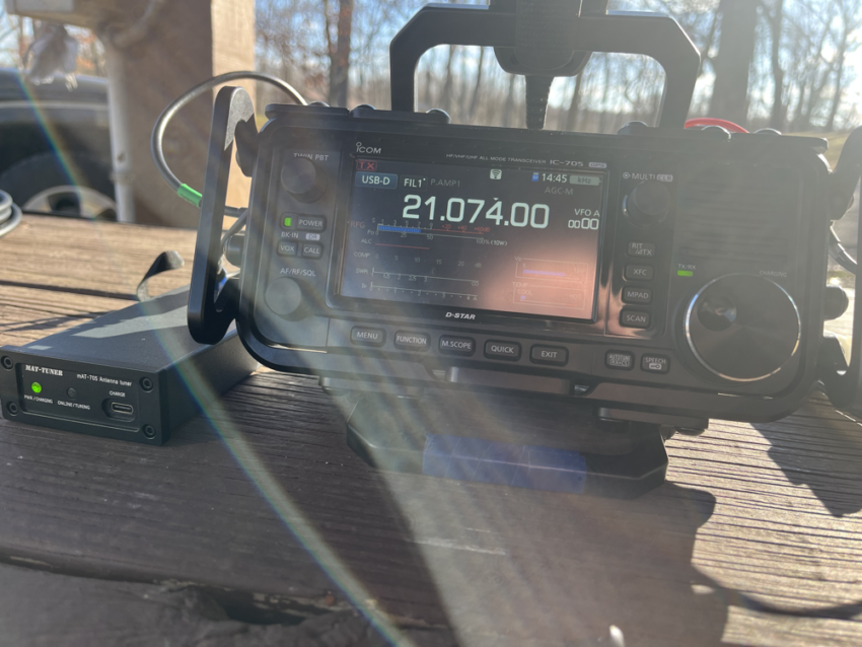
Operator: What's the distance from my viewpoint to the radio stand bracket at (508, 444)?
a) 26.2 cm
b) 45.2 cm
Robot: a)
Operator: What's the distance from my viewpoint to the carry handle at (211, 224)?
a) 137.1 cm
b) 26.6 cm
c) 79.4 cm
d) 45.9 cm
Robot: b)
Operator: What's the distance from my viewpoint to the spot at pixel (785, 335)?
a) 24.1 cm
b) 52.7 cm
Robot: a)
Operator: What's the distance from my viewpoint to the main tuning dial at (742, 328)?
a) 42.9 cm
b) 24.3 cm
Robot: b)
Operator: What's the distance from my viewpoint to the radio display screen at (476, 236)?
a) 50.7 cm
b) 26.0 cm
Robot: b)
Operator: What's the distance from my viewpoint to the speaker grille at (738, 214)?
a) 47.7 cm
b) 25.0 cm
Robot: b)
